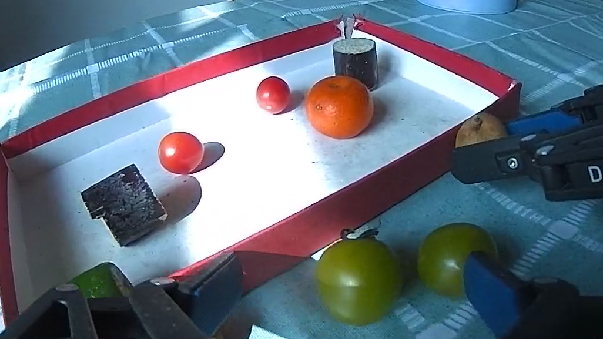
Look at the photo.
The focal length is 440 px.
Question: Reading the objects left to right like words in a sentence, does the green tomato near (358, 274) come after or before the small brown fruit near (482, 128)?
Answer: Before

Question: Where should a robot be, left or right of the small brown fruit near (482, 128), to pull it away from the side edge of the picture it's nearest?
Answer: Left

